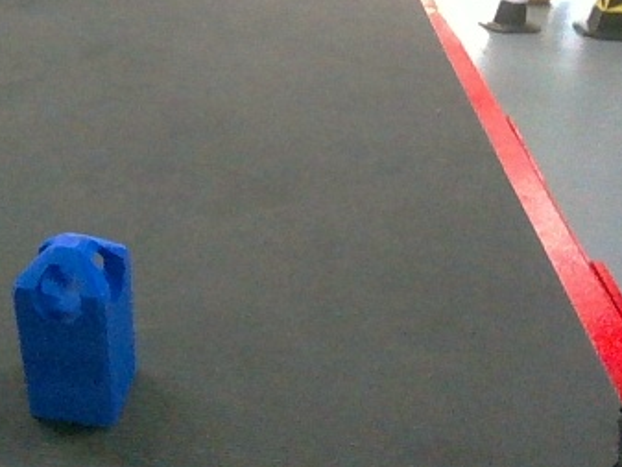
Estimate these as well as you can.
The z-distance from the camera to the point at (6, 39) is 891 mm.
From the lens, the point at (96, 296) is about 325 mm away.
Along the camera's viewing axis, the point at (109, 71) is 821 mm out.
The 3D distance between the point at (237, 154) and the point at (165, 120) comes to 101 mm.
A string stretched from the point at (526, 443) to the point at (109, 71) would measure 621 mm.
